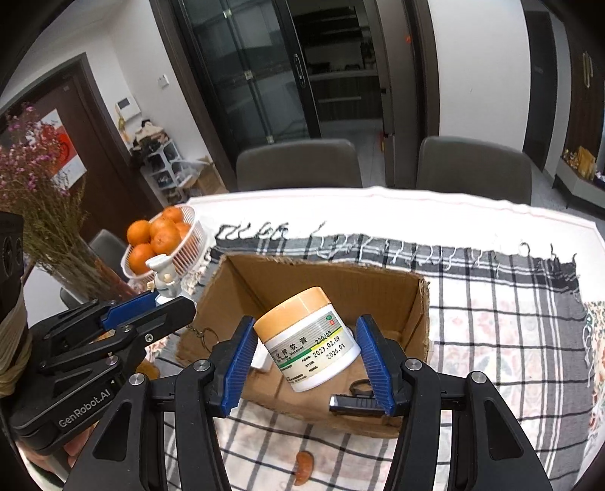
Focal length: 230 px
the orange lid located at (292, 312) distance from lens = 9.7 cm
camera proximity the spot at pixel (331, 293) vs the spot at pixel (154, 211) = the spot at pixel (331, 293)
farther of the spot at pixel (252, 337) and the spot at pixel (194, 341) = the spot at pixel (194, 341)
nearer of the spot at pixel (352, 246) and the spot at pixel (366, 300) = the spot at pixel (366, 300)
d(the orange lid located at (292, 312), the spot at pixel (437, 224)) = 44.8 cm
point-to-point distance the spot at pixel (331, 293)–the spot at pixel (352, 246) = 18.7 cm
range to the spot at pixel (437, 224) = 43.1 cm
